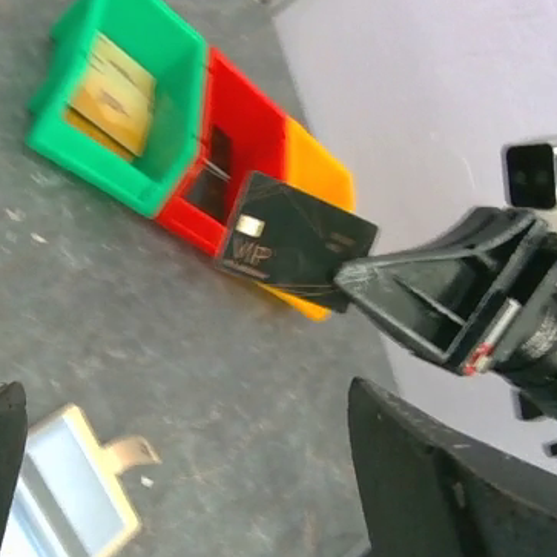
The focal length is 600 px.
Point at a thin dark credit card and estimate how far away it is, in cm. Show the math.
Pixel: (287, 240)
Opposite edges: (278, 287), (314, 197)
Size in pixels = √((314 - 278)² + (287 - 197)²) = 97 px
Actual size ≈ 5.1 cm
Distance from the camera = focal length · actual size / size in pixels = 600 · 5.1 / 97 = 31.5 cm
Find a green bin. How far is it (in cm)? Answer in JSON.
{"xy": [117, 6], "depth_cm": 52.1}
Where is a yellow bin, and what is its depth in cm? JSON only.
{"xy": [315, 172], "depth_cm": 68.9}
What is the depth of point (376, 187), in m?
0.832
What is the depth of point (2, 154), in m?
0.456
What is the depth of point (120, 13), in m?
0.527
